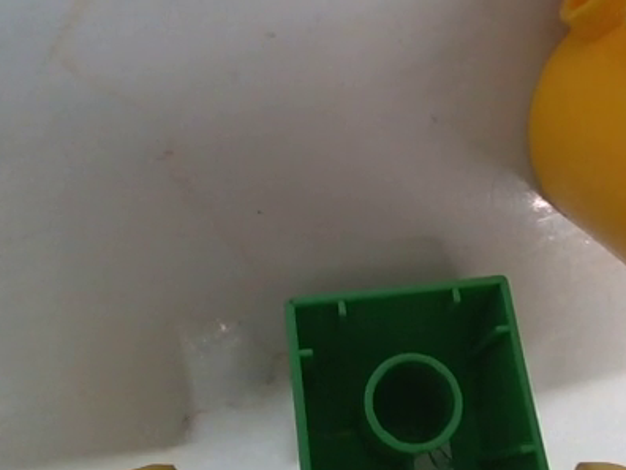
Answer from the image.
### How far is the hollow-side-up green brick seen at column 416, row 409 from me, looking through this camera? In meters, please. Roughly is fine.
It's roughly 0.09 m from the lens.

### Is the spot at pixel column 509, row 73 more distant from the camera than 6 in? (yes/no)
no

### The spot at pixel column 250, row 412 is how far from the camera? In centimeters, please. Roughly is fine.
10 cm or so.

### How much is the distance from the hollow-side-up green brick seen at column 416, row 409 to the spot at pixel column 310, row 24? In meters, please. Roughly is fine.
I'd say 0.06 m.

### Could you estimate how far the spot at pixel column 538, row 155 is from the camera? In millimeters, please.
Approximately 87 mm.

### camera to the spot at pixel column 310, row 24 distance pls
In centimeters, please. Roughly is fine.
I'd estimate 8 cm.

